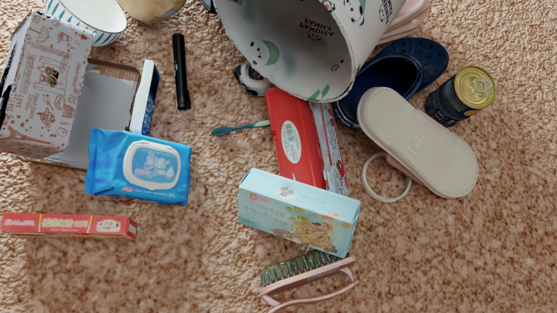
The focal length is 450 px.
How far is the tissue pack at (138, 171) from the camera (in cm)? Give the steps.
Edges: (88, 160), (190, 173)
Actual size parallel to the image plane ≈ 14.5 cm
Size in pixels = √((190 - 88)² + (173 - 160)²) = 103 px
Depth = focal length × actual size / size in pixels = 450 × 14.5 / 103 = 63.3 cm
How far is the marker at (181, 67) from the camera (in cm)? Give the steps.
Edges: (178, 33), (184, 110)
Actual size parallel to the image plane ≈ 12.7 cm
Size in pixels = √((184 - 178)² + (110 - 33)²) = 77 px
Depth = focal length × actual size / size in pixels = 450 × 12.7 / 77 = 74.2 cm
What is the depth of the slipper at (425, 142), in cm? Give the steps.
Edges: (359, 102), (474, 185)
Actual size parallel to the image plane ≈ 23.5 cm
Size in pixels = √((474 - 359)² + (185 - 102)²) = 142 px
Depth = focal length × actual size / size in pixels = 450 × 23.5 / 142 = 74.5 cm
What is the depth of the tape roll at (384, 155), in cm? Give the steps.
Edges: (366, 161), (403, 197)
Actual size parallel to the image plane ≈ 8.8 cm
Size in pixels = √((403 - 366)² + (197 - 161)²) = 52 px
Depth = focal length × actual size / size in pixels = 450 × 8.8 / 52 = 76.2 cm
